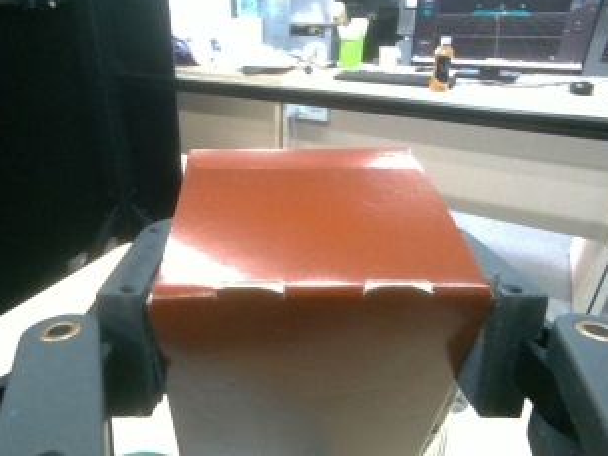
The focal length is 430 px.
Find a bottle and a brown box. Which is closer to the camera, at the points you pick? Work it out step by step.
Bottle: at (439, 78), depth ≈ 138.1 cm
Brown box: at (321, 293), depth ≈ 6.9 cm
Compare the depths: 6.9 < 138.1
Closer to the camera: brown box
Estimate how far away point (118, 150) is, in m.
1.515
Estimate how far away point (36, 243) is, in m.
1.418
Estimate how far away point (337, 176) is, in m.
0.096
